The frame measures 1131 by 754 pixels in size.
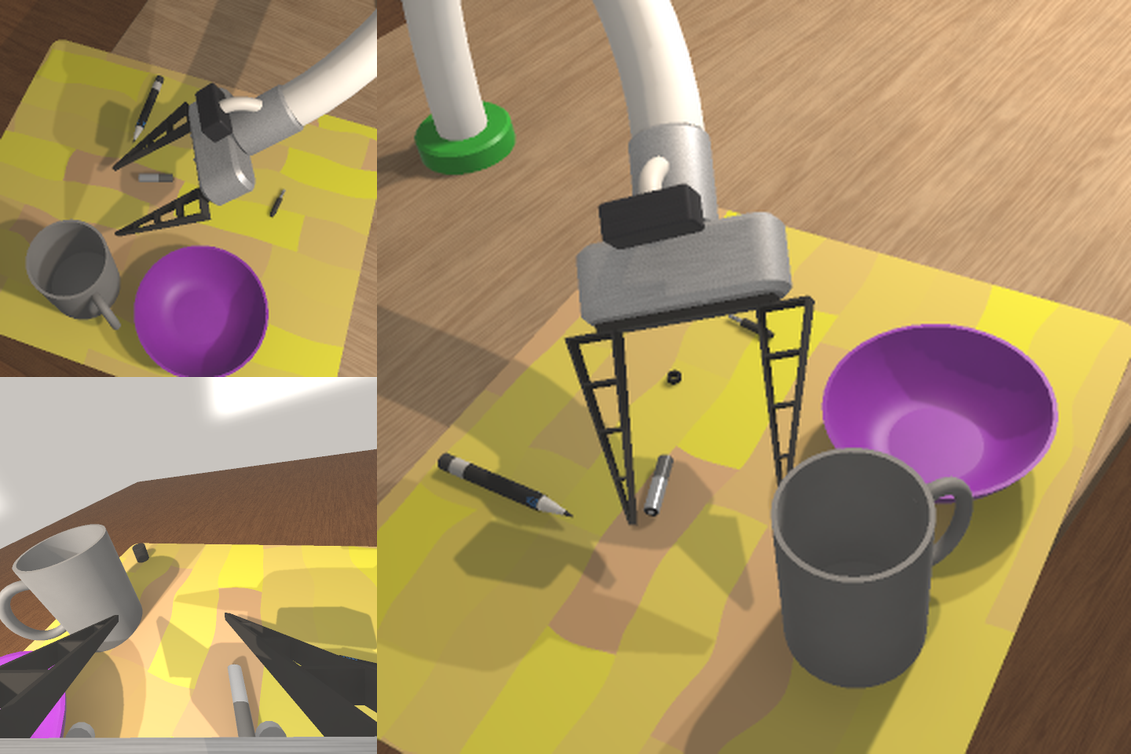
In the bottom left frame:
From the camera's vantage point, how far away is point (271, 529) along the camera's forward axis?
6.124 feet

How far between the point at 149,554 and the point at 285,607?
0.23m

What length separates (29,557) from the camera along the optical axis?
6.35 inches

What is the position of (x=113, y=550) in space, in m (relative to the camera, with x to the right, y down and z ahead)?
(-0.074, -0.014, 0.171)

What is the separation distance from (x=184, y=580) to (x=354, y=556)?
205mm

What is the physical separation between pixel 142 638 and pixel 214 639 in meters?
0.08

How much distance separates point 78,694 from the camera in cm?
15.6

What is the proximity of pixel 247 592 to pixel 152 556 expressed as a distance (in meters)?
0.18

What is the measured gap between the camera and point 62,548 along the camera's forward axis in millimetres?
192

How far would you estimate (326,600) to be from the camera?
20.2 centimetres

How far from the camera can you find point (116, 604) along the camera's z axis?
173 mm

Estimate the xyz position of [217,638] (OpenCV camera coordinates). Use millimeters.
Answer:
(26, 71, 183)

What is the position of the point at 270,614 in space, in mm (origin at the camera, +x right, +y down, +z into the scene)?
(80, 49, 198)

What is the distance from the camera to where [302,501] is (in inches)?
87.88

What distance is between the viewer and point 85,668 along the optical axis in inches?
6.87

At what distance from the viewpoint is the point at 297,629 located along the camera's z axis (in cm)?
18.1

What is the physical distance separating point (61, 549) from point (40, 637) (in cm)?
9.4
